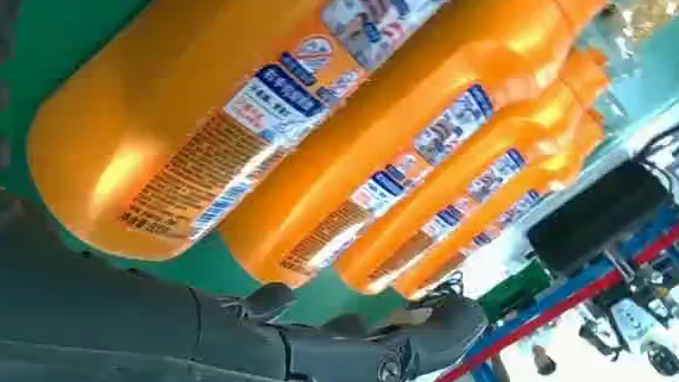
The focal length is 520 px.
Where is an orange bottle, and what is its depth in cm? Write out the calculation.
Position in the image: (527, 133)
Edges: (346, 282), (604, 72)
Size in pixels = √((604 − 346)² + (282 − 72)²) = 333 px
Actual size ≈ 25.8 cm
Depth = focal length × actual size ÷ size in pixels = 520 × 25.8 ÷ 333 = 40.3 cm
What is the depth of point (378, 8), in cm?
18.7
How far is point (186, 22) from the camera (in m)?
0.18
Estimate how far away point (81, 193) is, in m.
0.19
